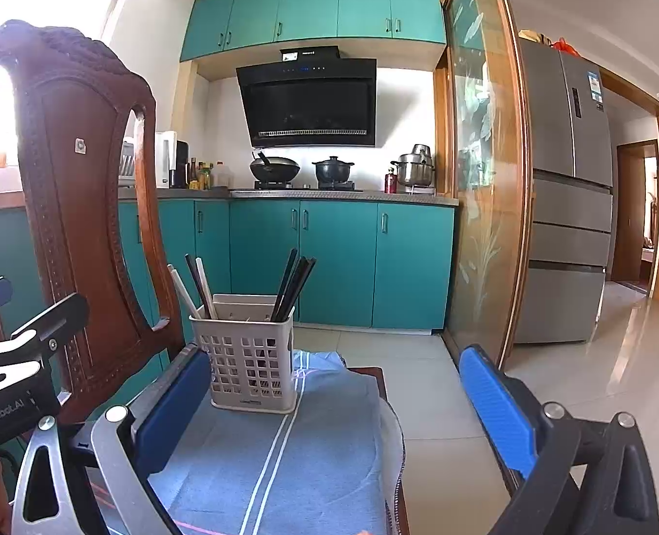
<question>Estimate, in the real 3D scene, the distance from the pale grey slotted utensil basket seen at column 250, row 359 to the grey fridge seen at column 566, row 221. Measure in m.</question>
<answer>1.750 metres.</answer>
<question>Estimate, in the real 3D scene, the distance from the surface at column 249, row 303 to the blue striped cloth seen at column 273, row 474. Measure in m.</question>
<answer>0.263 metres.</answer>
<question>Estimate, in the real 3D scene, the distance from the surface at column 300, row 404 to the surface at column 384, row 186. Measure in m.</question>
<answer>1.842 metres.</answer>
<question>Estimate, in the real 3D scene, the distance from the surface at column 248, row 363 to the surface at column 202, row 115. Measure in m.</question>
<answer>2.299 metres.</answer>
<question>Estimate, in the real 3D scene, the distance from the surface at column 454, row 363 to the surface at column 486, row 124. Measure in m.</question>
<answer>1.169 metres.</answer>
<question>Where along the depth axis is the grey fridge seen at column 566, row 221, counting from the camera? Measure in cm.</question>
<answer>130.0 centimetres.</answer>
